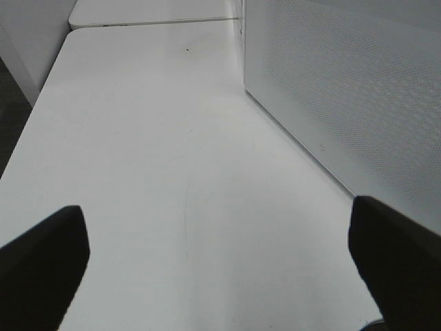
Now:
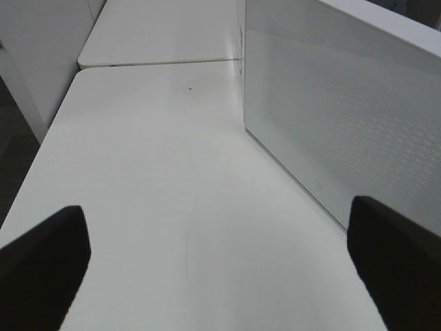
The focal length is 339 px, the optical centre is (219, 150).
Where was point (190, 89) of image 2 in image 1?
[187, 50]
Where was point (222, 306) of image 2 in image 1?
[222, 269]
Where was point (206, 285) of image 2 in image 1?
[205, 248]
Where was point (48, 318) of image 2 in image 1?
on the gripper
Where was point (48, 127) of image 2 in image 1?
[40, 90]
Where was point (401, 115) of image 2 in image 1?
[414, 71]
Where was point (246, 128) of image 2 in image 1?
[246, 90]
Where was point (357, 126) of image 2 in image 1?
[365, 85]
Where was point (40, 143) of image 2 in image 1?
[32, 107]
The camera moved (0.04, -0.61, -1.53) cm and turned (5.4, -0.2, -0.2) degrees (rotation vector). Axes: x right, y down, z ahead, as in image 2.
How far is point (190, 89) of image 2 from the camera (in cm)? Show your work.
Same point in image 1: (187, 50)
Lens distortion: small
With the camera's turn undone = (187, 50) rotated by (-5.4, 0.2, 0.2) degrees = (189, 84)
Parallax in y = 84 - 89 = -5 px, too small to triangulate
Depth ≈ 67.8 cm
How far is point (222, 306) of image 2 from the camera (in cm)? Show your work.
Same point in image 1: (222, 269)
Lens distortion: small
With the camera's turn undone = (222, 269) rotated by (-5.4, 0.2, 0.2) degrees = (223, 306)
Parallax in x = 223 - 222 = 1 px, too small to triangulate
Depth ≈ 36.7 cm
